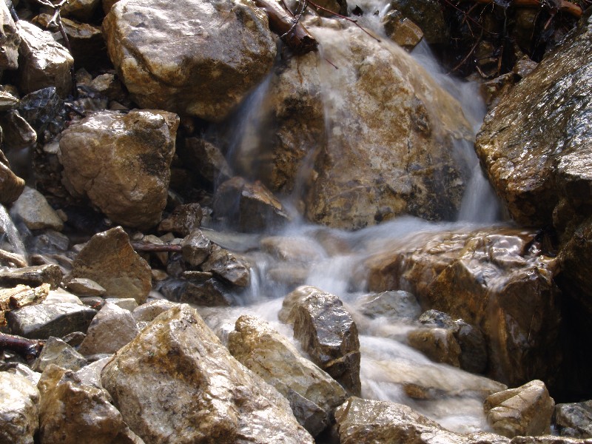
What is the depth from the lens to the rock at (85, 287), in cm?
414.8
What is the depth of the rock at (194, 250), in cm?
544.9
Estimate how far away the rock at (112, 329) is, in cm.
315.6
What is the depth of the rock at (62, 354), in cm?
284.0
